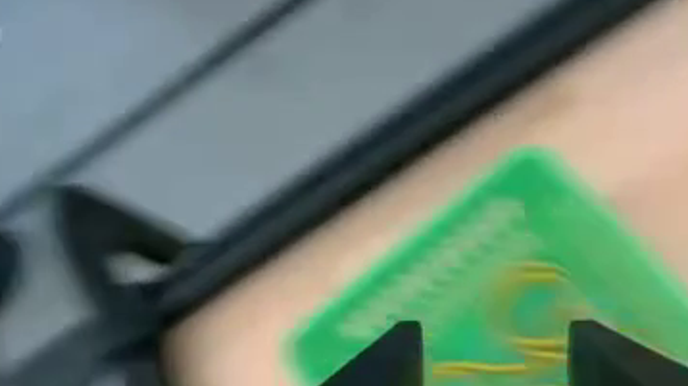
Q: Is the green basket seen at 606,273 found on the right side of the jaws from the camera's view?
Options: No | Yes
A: Yes
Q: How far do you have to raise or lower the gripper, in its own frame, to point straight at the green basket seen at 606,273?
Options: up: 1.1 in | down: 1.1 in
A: down: 1.1 in
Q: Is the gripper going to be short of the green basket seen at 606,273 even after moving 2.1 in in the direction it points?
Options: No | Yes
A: Yes
